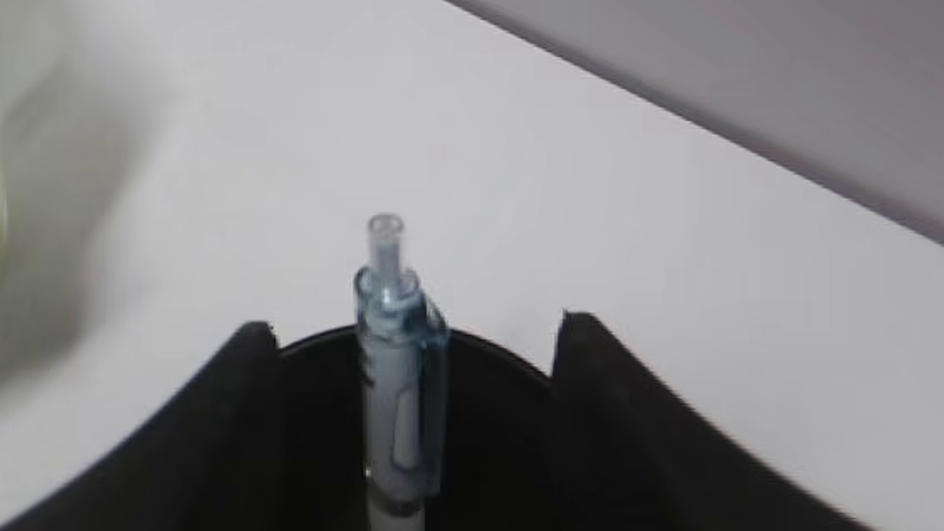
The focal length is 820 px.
The sideways and vertical offset from the gripper's axis to the pen @ <395, 462> is 0.5 cm left and 2.4 cm down.
Measured along the approach axis, the fingertips are short of the pen @ <395, 462> by 1.1 cm.
